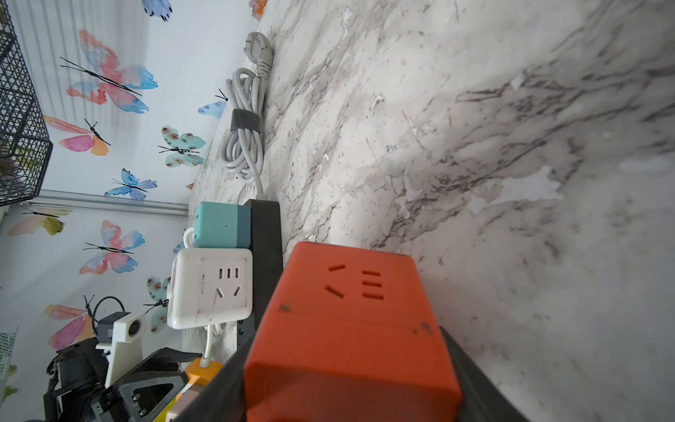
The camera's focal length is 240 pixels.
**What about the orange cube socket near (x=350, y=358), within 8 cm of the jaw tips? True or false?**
True

